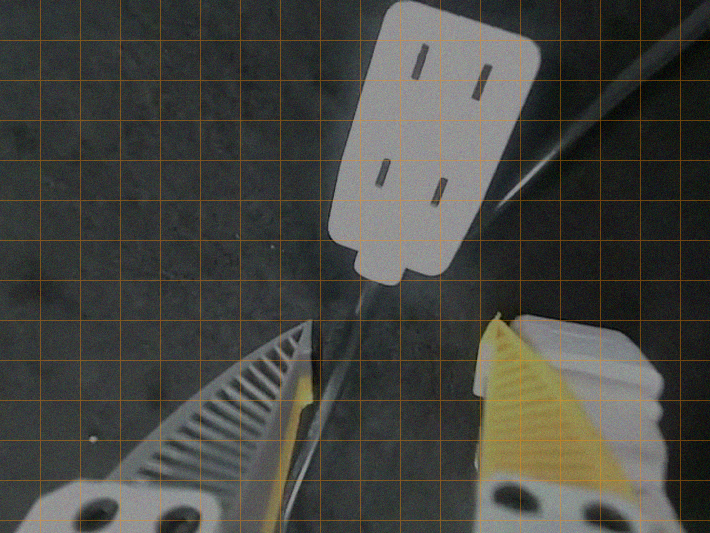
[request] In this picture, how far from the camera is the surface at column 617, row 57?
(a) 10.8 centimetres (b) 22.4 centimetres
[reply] a
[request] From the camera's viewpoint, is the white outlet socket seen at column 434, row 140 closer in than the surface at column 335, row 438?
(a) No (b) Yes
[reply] b
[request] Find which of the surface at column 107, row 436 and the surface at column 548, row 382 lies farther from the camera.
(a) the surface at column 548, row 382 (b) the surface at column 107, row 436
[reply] b
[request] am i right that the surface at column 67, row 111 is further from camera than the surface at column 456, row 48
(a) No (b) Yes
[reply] b
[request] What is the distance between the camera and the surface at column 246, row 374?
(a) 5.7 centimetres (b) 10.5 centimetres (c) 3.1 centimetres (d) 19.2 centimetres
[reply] b
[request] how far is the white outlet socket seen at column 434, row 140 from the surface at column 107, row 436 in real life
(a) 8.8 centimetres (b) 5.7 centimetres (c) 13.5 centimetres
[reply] c
